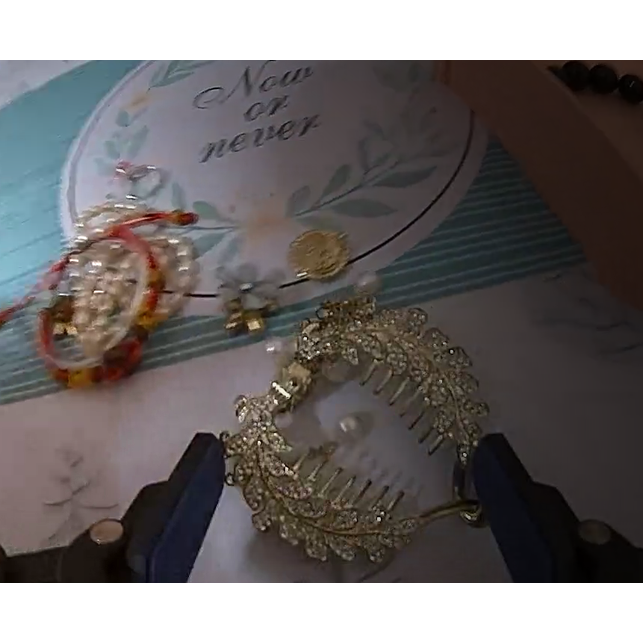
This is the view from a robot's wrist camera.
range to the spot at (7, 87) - 261 millimetres.
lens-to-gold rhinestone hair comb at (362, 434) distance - 128 millimetres.
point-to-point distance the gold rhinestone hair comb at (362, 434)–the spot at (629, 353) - 91 millimetres.
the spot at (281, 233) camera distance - 161 millimetres.
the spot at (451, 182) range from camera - 160 millimetres.
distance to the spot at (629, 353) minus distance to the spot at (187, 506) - 34 millimetres.
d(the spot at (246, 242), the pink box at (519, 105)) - 111 millimetres.
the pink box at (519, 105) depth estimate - 140 millimetres.
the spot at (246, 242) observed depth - 161 millimetres.
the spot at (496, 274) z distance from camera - 143 millimetres.
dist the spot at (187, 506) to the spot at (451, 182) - 139 millimetres.
